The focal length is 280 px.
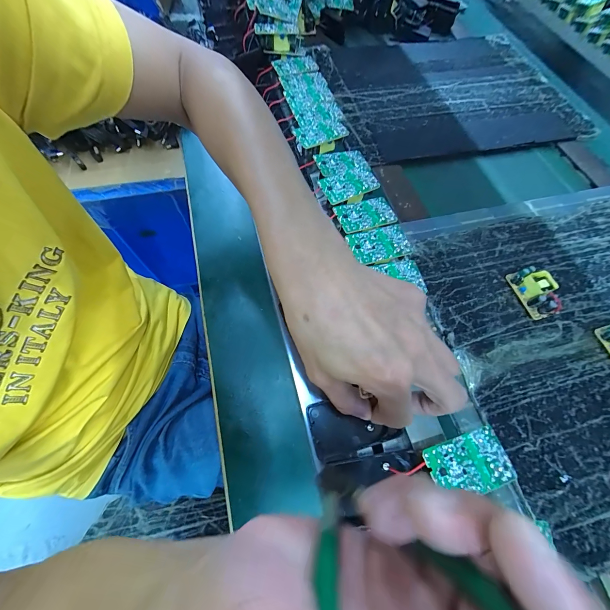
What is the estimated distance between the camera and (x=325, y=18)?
608 mm

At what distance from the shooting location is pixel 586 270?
36.8 centimetres

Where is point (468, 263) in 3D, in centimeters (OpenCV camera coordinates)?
(21.6, -5.5, 36.5)

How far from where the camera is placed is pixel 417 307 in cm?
17.8

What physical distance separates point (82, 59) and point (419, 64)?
2.137 feet

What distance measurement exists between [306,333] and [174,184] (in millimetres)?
414

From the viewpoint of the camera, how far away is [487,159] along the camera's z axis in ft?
1.550

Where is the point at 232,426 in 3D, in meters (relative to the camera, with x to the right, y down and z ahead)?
(-0.076, 0.127, 0.288)

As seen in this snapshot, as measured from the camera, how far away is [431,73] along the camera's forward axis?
556 mm

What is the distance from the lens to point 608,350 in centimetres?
31.7

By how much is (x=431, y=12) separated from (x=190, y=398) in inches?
36.78

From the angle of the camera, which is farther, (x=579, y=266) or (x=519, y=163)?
(x=519, y=163)

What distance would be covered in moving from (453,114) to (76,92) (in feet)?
1.886

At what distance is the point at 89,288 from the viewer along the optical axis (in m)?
0.337

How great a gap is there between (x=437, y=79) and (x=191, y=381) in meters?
0.729

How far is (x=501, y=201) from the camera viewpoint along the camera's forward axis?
0.425 meters

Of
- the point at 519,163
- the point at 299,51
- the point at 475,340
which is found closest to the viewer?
the point at 475,340

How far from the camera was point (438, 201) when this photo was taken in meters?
0.418

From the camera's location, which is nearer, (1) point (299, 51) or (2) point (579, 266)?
(2) point (579, 266)

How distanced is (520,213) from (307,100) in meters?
0.350

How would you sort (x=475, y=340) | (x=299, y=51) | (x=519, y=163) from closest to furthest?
(x=475, y=340) → (x=299, y=51) → (x=519, y=163)

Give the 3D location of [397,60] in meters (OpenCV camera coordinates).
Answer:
(0.194, -0.512, 0.577)

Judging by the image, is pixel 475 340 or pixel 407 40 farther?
pixel 407 40
